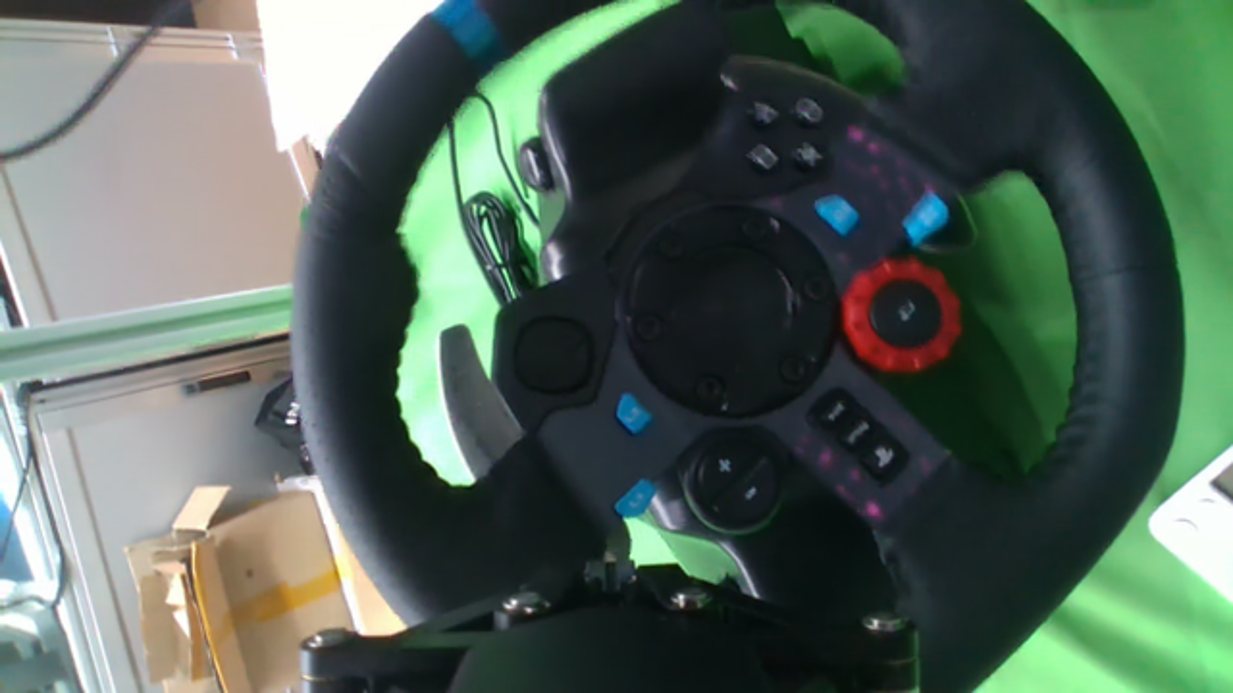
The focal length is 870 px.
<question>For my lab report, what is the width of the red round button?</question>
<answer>3.5 cm</answer>
